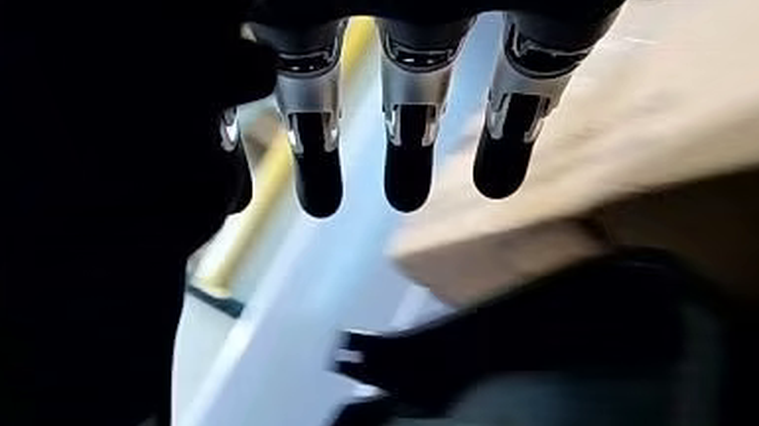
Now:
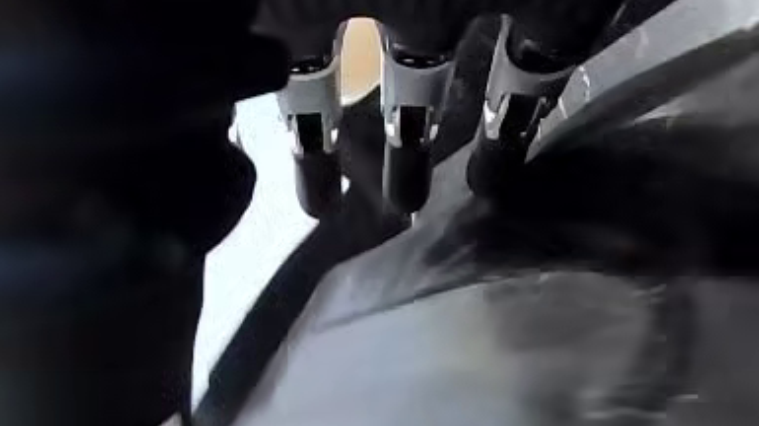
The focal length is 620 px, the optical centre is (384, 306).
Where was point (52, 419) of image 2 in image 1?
on the gripper
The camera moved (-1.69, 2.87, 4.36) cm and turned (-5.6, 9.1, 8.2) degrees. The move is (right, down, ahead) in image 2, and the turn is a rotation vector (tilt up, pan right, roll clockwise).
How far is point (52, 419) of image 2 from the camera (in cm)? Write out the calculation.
Match in image 1: it moves with the camera, so can't triangulate
Estimated depth ≈ 6.6 cm
